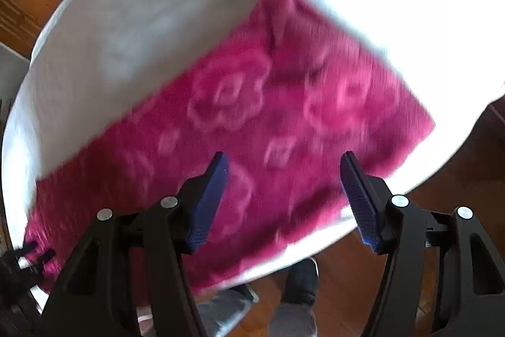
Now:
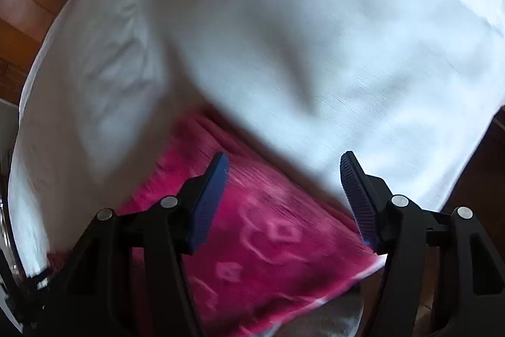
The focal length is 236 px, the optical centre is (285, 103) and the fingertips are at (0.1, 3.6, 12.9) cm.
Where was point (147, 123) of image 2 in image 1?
[204, 19]
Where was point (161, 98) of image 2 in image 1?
[224, 1]
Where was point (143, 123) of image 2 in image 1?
[200, 20]
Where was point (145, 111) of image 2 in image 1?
[204, 10]
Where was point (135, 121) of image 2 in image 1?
[191, 19]
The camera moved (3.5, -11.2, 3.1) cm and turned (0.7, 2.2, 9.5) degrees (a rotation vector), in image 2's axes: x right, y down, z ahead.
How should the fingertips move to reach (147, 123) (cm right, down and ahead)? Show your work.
In image 1: (204, 19)
Lens distortion: too large to triangulate
Depth: about 25.3 cm
Right of the camera: about -17.0 cm
Down from the camera: about 2.6 cm
Offset = (right, down, depth) - fingertips = (-17.0, 2.6, 25.3) - (0.1, 3.6, 12.9) = (-17.1, -1.0, 12.4) cm
Between the fingers? no
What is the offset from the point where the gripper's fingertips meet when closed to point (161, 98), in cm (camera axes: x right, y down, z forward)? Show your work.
In image 1: (224, 1)
Lens distortion: too large to triangulate
Depth: about 25.6 cm
Right of the camera: about -15.0 cm
Down from the camera: about -0.5 cm
Offset = (right, down, depth) - fingertips = (-15.0, -0.5, 25.6) - (0.1, 3.6, 12.9) = (-15.1, -4.1, 12.7) cm
Between the fingers? no
